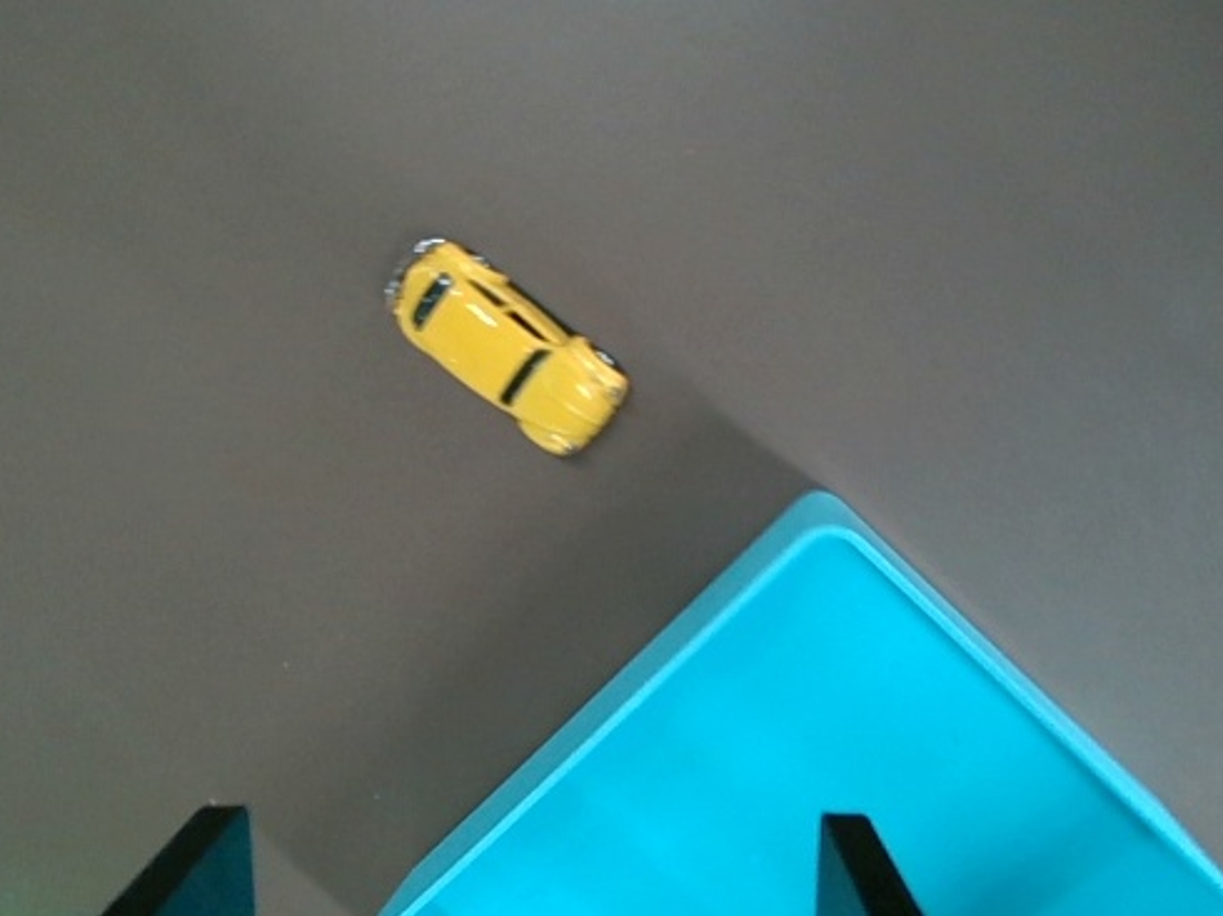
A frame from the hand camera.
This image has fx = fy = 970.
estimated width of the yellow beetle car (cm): 4
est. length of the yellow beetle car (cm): 11
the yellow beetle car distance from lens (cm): 38
